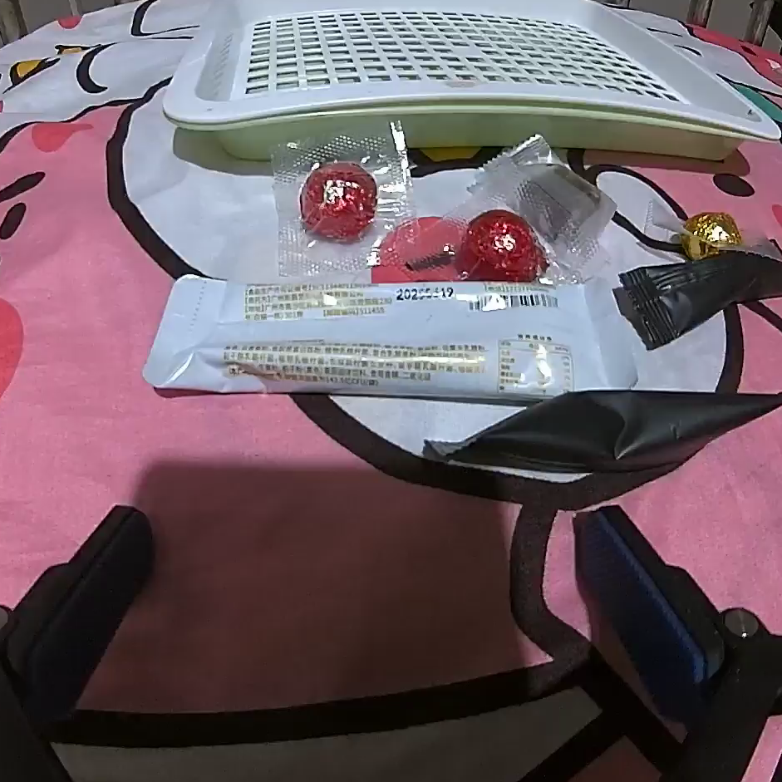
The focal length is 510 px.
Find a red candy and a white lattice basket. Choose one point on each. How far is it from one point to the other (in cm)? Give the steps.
Red candy: pixel (338, 198), depth ≈ 16.0 cm
White lattice basket: pixel (458, 59), depth ≈ 25.9 cm
Offset in the image plane ≈ 14.0 cm
Depth offset = 25.9 − 16.0 = 9.9 cm
Straight-line distance = √(offset in the image plane² + depth offset²) = √(14.0² + 9.9²) = 17.1 cm
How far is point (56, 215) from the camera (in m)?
0.175
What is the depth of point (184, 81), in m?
0.188
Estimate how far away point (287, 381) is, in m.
0.132
